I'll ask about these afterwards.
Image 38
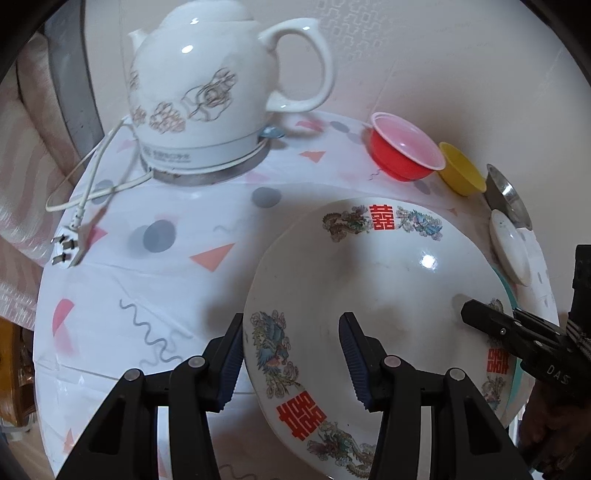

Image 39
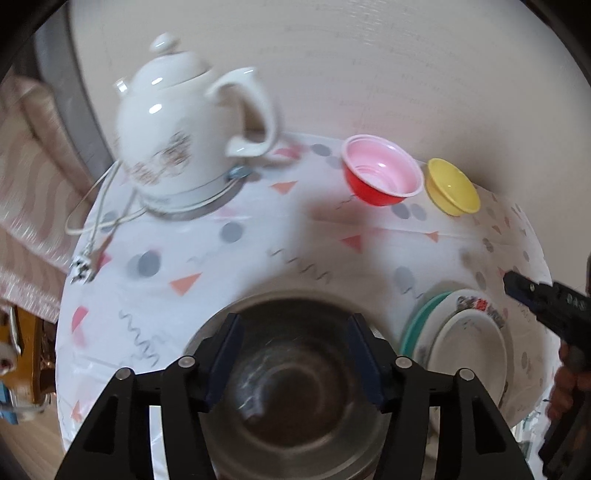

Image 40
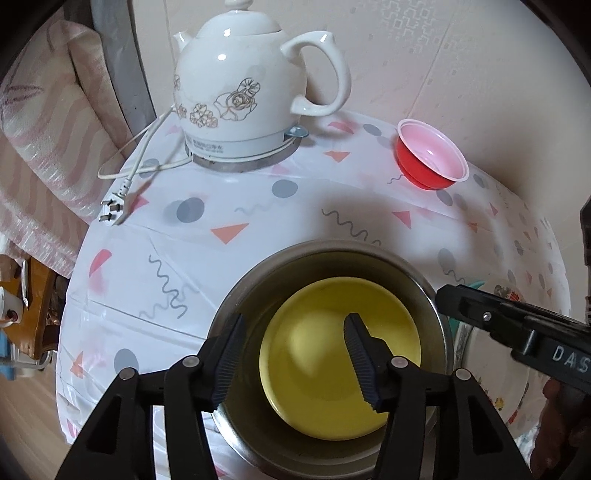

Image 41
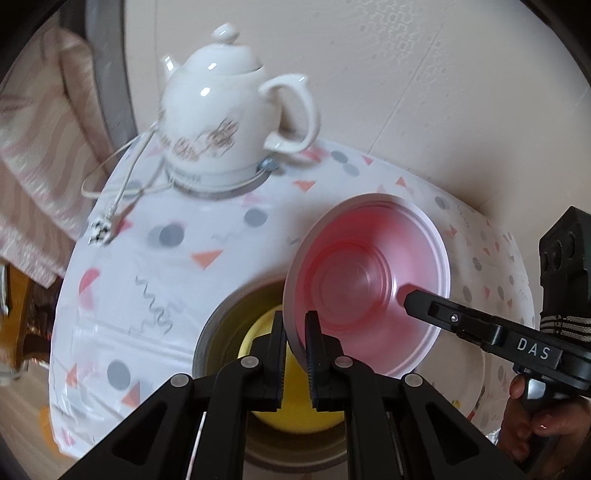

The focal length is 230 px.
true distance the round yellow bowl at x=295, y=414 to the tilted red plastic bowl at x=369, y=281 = 0.121 metres
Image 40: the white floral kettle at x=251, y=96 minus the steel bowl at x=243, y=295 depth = 0.024 metres
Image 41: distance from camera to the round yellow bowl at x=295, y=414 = 0.150 metres
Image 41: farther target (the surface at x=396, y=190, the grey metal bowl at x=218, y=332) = The surface at x=396, y=190
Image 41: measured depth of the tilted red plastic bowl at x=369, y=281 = 0.157 metres
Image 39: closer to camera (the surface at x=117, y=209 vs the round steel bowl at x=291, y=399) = The round steel bowl at x=291, y=399
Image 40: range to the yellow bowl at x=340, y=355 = 0.162 metres
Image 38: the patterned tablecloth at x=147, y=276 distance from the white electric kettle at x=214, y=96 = 0.144 metres
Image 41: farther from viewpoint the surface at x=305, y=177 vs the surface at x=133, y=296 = The surface at x=305, y=177
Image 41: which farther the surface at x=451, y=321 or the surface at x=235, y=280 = The surface at x=235, y=280
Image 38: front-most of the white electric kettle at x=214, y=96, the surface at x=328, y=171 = The white electric kettle at x=214, y=96
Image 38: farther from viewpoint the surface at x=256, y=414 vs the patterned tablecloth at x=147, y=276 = The patterned tablecloth at x=147, y=276
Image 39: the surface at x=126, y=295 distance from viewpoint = 0.192 metres
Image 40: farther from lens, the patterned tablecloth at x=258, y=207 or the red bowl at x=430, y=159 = The red bowl
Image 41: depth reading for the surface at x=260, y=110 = 0.188 metres
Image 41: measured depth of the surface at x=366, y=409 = 0.054 metres
